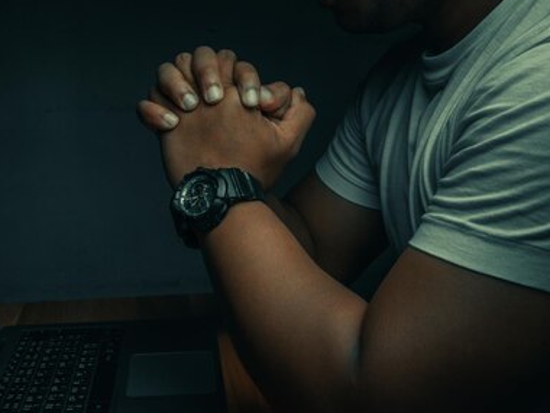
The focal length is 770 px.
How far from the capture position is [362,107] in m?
1.20

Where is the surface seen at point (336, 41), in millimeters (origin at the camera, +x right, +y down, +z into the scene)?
(122, -329, 1533)

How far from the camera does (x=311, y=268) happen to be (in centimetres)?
78

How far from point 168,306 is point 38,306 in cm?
22

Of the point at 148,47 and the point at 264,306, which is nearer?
the point at 264,306

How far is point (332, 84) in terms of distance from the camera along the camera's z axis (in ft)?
5.09

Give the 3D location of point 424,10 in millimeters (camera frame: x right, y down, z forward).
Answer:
(189, -247, 979)

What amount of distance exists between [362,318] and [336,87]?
883 mm

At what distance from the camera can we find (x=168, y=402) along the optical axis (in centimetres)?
88

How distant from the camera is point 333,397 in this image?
73 cm

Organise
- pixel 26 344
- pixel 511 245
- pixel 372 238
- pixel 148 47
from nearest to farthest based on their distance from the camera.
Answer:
1. pixel 511 245
2. pixel 26 344
3. pixel 372 238
4. pixel 148 47

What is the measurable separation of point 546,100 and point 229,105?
0.39 meters

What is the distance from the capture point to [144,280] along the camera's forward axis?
1587mm

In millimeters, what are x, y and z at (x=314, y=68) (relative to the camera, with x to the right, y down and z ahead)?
(79, -276, 1539)

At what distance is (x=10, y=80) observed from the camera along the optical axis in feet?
4.81

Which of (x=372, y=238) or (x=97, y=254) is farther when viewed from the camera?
(x=97, y=254)

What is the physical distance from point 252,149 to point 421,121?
0.23 meters

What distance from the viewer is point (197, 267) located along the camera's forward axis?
1.61 meters

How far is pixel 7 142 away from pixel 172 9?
420 mm

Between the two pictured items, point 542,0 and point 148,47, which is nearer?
point 542,0

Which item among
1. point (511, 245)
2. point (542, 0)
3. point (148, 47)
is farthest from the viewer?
point (148, 47)

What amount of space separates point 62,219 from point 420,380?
1026mm

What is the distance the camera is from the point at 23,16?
1443 mm
